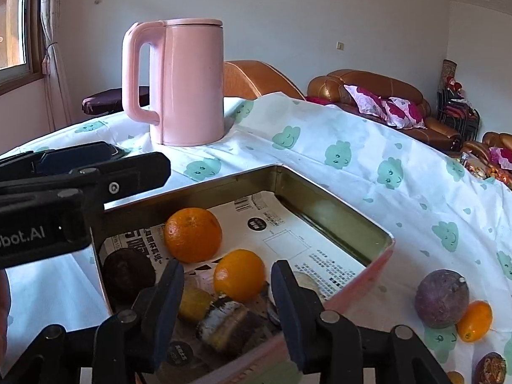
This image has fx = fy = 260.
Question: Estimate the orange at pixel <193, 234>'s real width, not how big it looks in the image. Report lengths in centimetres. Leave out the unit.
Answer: 4.6

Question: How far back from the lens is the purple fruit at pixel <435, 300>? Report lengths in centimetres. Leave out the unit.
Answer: 13.3

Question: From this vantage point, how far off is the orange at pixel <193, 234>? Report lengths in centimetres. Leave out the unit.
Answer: 19.1

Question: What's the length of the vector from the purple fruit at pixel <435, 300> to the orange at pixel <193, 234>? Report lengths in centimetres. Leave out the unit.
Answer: 19.6

